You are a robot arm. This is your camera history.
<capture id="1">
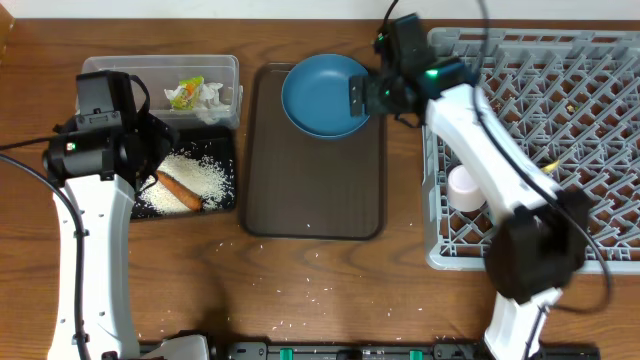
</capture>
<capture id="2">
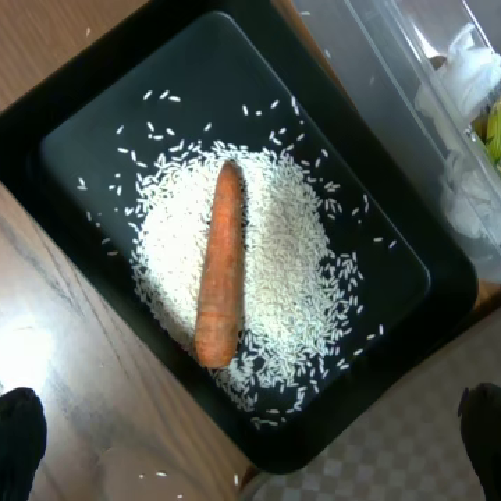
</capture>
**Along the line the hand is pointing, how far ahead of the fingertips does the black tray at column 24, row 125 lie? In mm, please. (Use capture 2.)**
roughly 197 mm

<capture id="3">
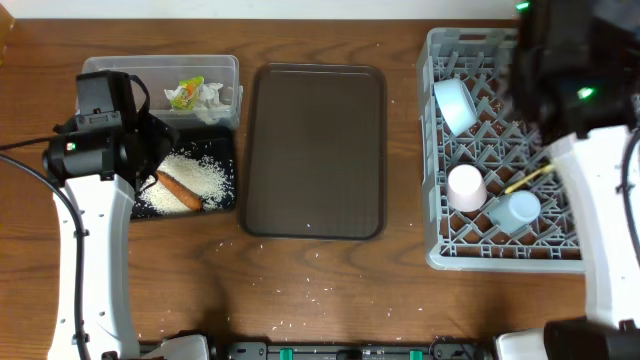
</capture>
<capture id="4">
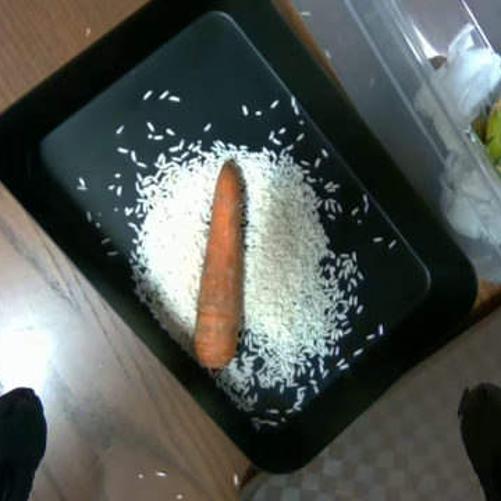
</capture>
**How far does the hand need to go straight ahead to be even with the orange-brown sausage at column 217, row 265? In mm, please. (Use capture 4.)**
roughly 178 mm

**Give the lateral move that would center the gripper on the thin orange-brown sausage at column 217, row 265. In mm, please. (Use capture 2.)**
left by 19 mm

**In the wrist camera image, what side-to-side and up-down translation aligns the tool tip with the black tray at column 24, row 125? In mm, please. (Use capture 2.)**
left by 131 mm, up by 22 mm

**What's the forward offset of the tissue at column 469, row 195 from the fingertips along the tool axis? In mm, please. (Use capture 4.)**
roughly 184 mm

